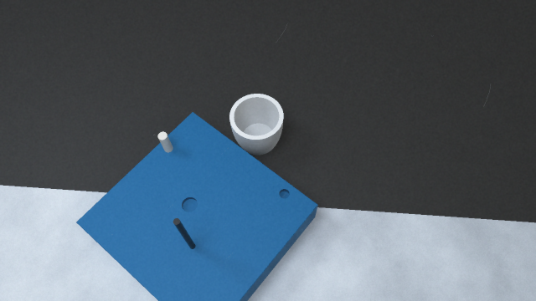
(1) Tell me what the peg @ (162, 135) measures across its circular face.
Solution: Approximately 0.3 in
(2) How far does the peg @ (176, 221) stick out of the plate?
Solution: Approximately 2.7 in
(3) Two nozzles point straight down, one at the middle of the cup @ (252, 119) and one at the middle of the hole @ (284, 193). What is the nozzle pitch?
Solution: Approximately 3.2 in
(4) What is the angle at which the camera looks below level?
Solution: Approximately 63 deg
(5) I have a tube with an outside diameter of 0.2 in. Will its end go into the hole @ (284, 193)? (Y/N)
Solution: Y
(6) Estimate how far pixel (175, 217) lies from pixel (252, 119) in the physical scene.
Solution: Approximately 5.4 in
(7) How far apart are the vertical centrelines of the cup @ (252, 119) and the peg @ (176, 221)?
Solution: Approximately 5.4 in
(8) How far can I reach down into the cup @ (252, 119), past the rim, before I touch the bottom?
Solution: Approximately 1.7 in
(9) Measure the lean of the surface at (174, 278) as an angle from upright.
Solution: Approximately 90 deg
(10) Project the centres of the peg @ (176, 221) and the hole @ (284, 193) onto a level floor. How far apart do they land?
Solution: Approximately 3.7 in
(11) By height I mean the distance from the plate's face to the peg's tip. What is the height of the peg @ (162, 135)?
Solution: Approximately 1.0 in
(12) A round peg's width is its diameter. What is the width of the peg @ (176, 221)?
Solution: Approximately 0.2 in
